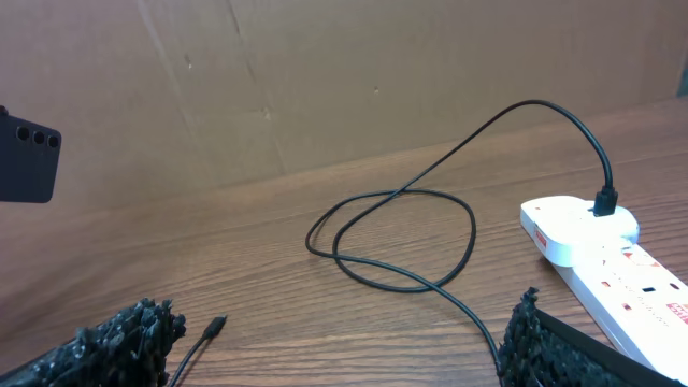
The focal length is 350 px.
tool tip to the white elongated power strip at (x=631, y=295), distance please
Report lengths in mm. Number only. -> 262
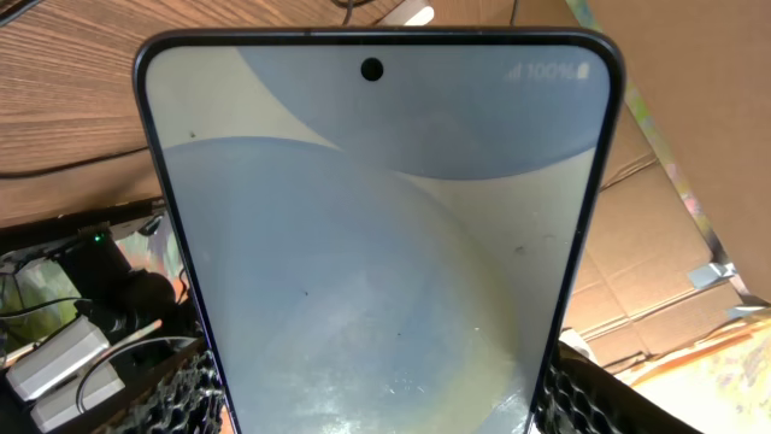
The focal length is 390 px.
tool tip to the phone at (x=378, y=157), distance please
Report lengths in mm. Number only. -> 54
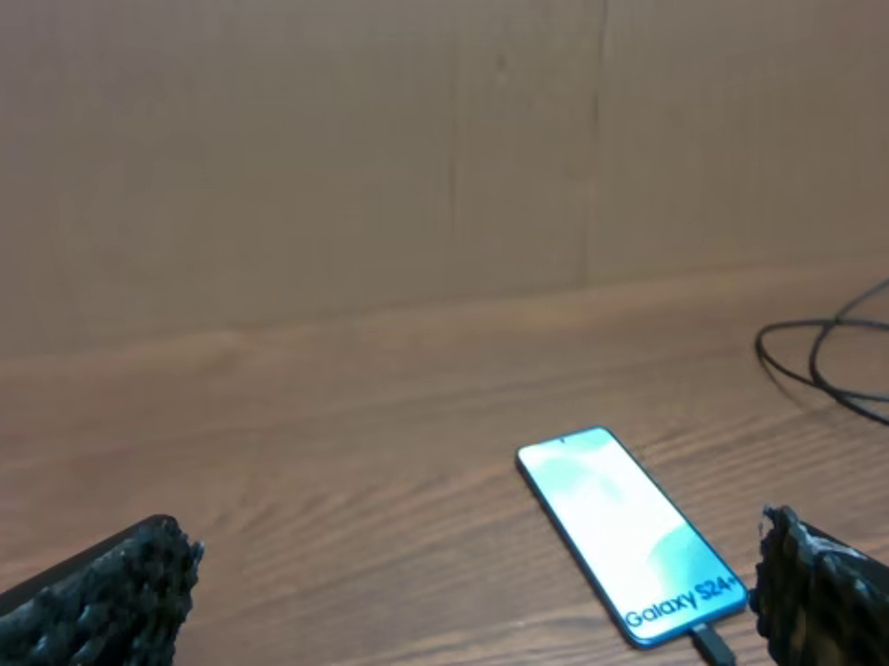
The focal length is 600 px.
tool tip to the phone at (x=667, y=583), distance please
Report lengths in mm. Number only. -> 281
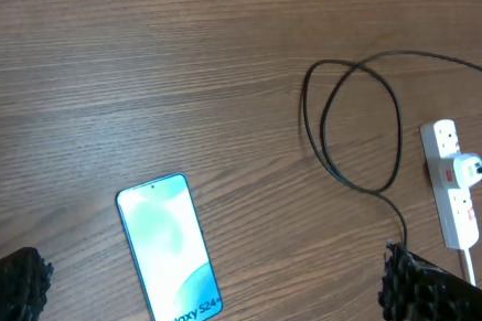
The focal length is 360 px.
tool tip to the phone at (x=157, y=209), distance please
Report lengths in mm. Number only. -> 282
